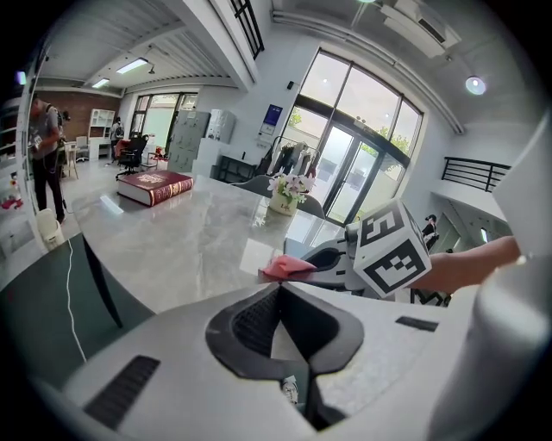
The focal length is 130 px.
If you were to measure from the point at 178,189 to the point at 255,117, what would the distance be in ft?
10.231

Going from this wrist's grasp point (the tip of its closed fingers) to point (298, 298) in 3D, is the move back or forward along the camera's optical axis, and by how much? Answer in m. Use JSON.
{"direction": "back", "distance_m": 0.029}

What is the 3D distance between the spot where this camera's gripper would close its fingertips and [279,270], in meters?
0.109

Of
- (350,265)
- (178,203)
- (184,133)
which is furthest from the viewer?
(184,133)

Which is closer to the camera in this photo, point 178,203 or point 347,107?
point 178,203

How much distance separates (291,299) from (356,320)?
4.9 centimetres

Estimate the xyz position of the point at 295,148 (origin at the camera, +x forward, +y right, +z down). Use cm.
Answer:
(255.8, 39.3, -151.3)

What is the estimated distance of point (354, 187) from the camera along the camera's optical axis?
3166mm

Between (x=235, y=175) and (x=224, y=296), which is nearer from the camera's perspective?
(x=224, y=296)

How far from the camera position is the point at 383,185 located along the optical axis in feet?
10.039

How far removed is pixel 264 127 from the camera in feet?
8.550

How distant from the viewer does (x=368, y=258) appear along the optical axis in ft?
0.338

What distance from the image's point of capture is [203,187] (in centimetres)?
52.8

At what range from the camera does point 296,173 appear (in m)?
2.626

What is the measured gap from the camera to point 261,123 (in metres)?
2.573

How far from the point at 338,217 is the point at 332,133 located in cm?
225.0

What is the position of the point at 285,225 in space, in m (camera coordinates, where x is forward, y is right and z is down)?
(0.482, 0.034, 0.021)

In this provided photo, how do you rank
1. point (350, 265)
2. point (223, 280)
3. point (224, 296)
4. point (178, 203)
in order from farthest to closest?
point (178, 203), point (223, 280), point (350, 265), point (224, 296)

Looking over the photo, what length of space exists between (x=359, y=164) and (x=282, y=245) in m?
3.719

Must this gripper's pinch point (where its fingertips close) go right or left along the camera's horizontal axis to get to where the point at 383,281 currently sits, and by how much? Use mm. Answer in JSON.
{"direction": "right", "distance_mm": 100}

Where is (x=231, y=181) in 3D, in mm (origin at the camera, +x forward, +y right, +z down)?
(2955, -1081, -915)

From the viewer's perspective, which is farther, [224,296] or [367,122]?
[367,122]

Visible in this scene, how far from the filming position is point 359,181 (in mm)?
3104

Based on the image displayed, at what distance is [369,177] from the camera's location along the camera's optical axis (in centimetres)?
301.8

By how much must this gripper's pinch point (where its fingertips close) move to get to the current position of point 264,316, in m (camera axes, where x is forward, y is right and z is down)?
(-0.032, -0.017, 0.014)

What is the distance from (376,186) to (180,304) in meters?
4.289

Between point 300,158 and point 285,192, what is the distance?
2.429 m
